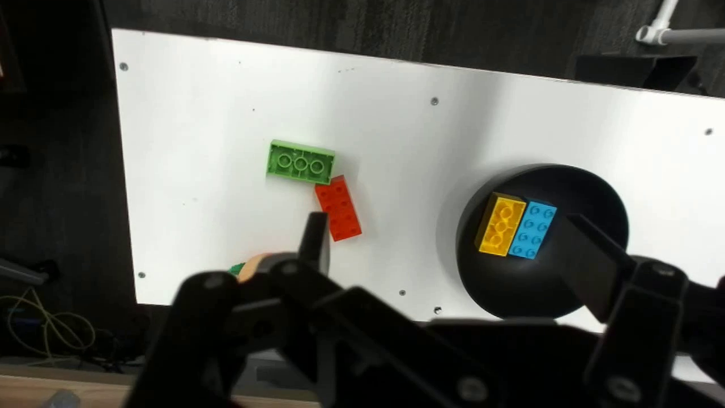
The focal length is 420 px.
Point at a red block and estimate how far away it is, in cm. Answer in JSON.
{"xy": [333, 196], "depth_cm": 42.7}
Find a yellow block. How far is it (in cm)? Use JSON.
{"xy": [504, 207], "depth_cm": 43.4}
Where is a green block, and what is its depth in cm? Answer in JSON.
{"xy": [298, 162], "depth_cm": 41.9}
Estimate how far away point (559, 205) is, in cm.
44.7
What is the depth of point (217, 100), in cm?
40.8
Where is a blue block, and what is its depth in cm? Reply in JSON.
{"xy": [540, 213], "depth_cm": 43.7}
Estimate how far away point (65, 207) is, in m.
1.244
